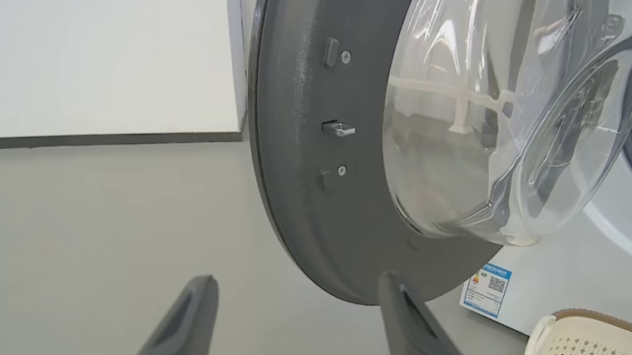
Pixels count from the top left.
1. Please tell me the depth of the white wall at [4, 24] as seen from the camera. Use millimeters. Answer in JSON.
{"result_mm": 1479}
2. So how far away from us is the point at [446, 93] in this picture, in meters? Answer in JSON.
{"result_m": 0.282}
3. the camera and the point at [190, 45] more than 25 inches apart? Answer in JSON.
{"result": true}
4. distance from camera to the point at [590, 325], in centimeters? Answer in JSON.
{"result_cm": 56.0}
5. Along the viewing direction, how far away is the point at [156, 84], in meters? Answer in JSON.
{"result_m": 1.597}
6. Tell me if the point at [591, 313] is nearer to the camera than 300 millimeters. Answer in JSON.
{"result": false}
